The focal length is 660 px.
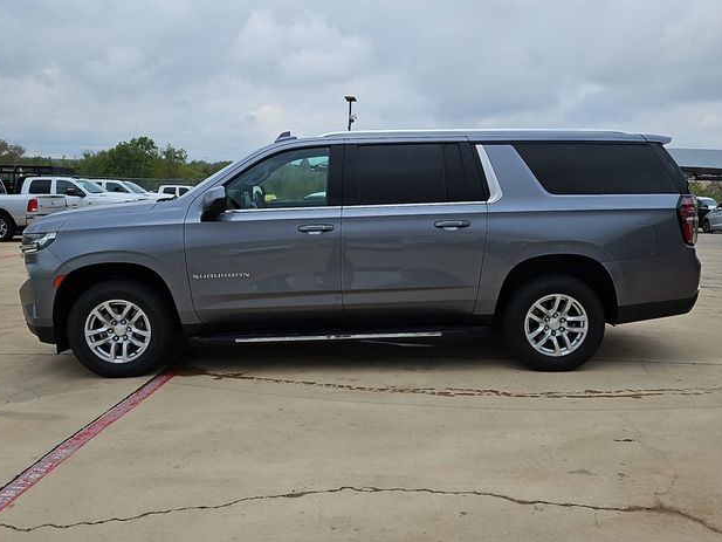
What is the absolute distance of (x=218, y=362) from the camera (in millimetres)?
5904

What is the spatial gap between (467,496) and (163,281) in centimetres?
312

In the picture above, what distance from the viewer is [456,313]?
216 inches

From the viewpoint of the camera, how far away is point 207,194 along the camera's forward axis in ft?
17.0

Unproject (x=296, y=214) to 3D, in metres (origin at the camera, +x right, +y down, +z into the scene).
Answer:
(-0.52, -0.45, 5.29)

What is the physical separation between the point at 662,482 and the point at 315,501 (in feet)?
6.09

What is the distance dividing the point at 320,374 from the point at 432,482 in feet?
6.88

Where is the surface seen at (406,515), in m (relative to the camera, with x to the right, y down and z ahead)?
(0.22, 1.18, 3.19)

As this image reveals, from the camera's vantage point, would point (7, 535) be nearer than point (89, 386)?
Yes

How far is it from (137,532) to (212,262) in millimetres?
2506

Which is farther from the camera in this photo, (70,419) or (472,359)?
(472,359)

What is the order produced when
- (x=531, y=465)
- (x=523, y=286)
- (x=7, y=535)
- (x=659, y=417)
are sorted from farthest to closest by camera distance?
1. (x=523, y=286)
2. (x=659, y=417)
3. (x=531, y=465)
4. (x=7, y=535)

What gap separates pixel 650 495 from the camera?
3.39m

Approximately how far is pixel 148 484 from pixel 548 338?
3.35 metres

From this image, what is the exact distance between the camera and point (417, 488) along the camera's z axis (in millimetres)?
3466

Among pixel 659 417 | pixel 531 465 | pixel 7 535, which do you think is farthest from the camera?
pixel 659 417

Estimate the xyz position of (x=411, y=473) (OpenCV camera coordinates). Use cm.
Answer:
(28, 112, 364)

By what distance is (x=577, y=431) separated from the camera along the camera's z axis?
4.23 meters

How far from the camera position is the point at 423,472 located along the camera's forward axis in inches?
144

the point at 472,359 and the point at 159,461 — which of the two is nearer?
the point at 159,461

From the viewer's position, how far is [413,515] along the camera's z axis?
319cm

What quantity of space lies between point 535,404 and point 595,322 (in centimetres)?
108

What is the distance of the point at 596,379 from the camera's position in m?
5.34
